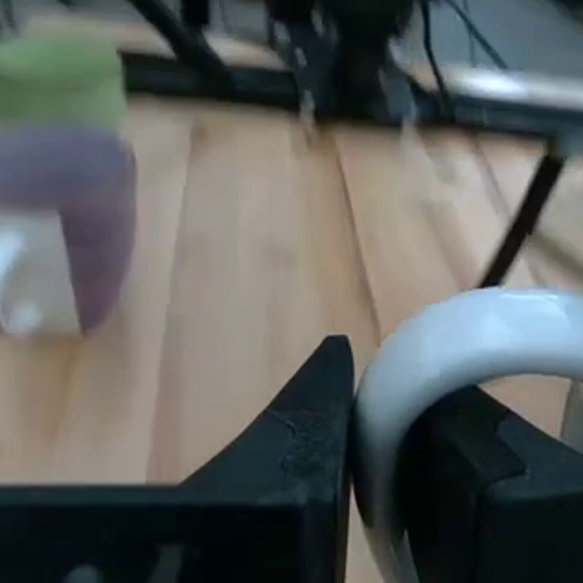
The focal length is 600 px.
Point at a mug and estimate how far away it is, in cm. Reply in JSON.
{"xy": [46, 179], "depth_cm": 29.9}
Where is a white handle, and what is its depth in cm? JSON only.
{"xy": [4, 245], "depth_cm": 27.6}
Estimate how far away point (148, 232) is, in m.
0.433
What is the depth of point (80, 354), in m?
0.341
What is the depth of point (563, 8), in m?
4.272
